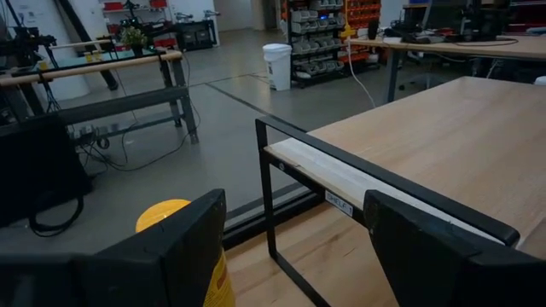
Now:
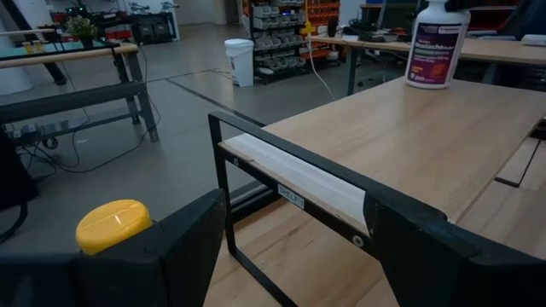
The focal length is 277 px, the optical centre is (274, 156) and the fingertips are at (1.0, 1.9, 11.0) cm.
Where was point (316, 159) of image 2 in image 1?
[365, 166]
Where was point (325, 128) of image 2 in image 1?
[372, 134]
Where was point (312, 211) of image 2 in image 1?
[358, 217]
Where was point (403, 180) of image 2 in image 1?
[460, 188]
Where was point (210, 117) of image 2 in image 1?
[257, 122]
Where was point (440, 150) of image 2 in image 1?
[500, 159]
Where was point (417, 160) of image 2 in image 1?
[475, 169]
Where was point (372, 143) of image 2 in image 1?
[423, 151]
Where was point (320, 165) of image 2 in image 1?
[370, 171]
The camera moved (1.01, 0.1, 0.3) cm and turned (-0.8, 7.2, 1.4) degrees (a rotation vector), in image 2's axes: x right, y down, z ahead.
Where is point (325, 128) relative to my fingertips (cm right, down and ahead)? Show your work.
Match in image 1: (372, 134)
Lens distortion: small
Corrected for the turn = (372, 134) rotated by (0.8, -7.2, -1.4) degrees = (334, 129)
Parallax in x = 334 - 325 = 9 px, too small to triangulate
Estimated depth ~ 29.3 cm
Right of the camera = (x - centre x) * depth / focal length = (325 - 274) * 29.3 / 277 = 5.4 cm
Down from the camera = (y - centre y) * depth / focal length = (128 - 156) * 29.3 / 277 = -3.0 cm
From the fingertips = (right, down, depth) - fingertips = (5.4, -3.0, 29.3) - (1.0, 1.9, 11.0) = (4.4, -4.9, 18.3) cm
Would the fingertips close on that exact spot? no
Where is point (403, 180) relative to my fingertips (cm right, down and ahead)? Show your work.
Match in image 1: (460, 188)
Lens distortion: small, but the shift is too small to rely on once the turn is undone
Estimated depth ~ 20.4 cm
Right of the camera = (x - centre x) * depth / focal length = (403 - 274) * 20.4 / 277 = 9.5 cm
Down from the camera = (y - centre y) * depth / focal length = (180 - 156) * 20.4 / 277 = 1.8 cm
From the fingertips = (right, down, depth) - fingertips = (9.5, 1.8, 20.4) - (1.0, 1.9, 11.0) = (8.5, -0.1, 9.4) cm
Would the fingertips close on that exact spot? no
